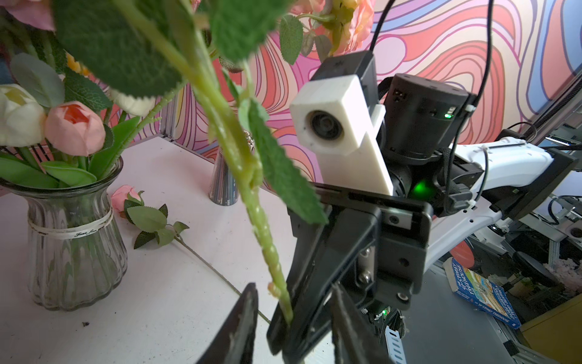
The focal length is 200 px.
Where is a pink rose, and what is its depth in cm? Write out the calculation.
Location: (73, 125)
Endpoints: (61, 151), (89, 108)
Span in pixels = √((89 - 61)² + (151 - 108)²) = 51 px
True span ≈ 3.9 cm
Distance = focal length · true span / span in pixels = 200 · 3.9 / 51 = 15.3 cm
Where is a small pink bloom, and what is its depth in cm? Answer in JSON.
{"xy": [120, 195], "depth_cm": 41.5}
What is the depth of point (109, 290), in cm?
31.0
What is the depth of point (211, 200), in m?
0.56
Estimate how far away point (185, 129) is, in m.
0.76
